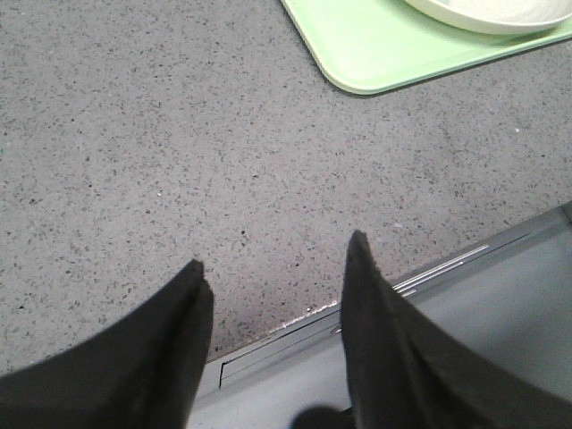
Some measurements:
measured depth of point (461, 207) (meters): 0.31
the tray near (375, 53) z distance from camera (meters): 0.36
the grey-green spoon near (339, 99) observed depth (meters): can't see any grey-green spoon
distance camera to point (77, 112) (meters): 0.30
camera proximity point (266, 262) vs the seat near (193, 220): not in this picture
